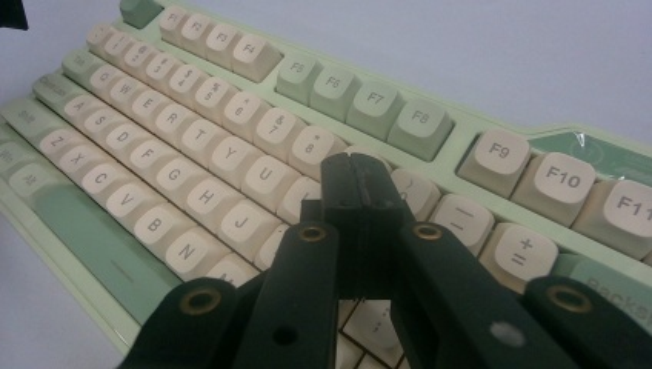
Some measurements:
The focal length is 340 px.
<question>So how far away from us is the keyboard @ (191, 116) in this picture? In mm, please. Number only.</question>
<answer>145</answer>
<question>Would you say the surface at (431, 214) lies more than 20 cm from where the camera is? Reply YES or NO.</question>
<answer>NO</answer>
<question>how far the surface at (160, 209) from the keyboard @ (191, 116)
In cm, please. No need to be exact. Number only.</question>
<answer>4</answer>
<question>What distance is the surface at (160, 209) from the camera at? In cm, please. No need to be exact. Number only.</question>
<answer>13</answer>
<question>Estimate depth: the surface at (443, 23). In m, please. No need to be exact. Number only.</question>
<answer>0.20</answer>
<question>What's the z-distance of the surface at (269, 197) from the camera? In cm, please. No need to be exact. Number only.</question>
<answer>12</answer>
